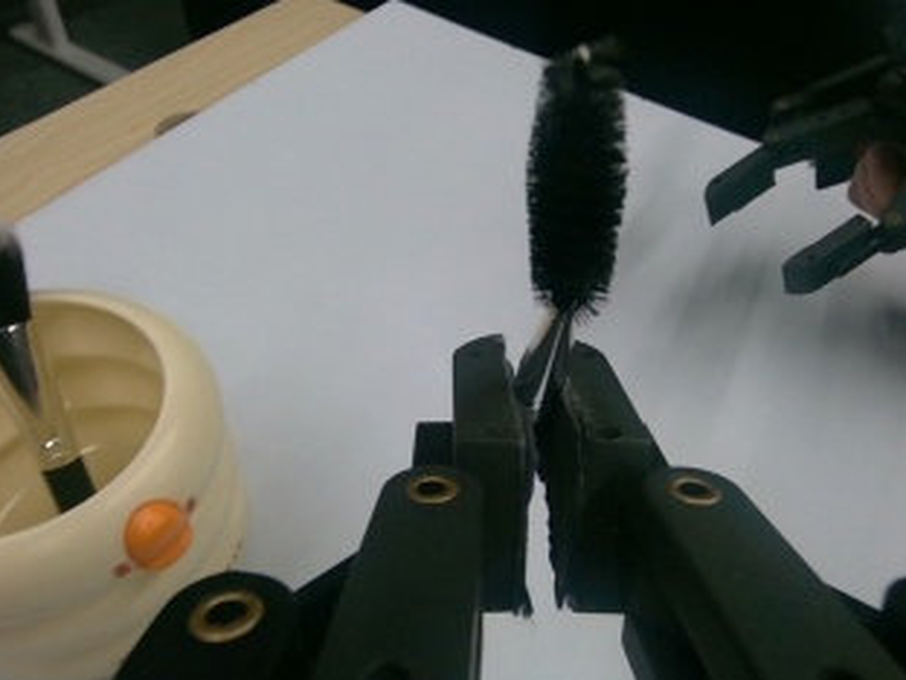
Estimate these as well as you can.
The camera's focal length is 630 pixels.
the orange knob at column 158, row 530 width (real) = 1.7 centimetres
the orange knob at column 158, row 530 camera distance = 16.5 centimetres
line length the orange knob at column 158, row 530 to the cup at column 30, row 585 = 3.0 centimetres
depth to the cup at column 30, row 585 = 15.2 centimetres
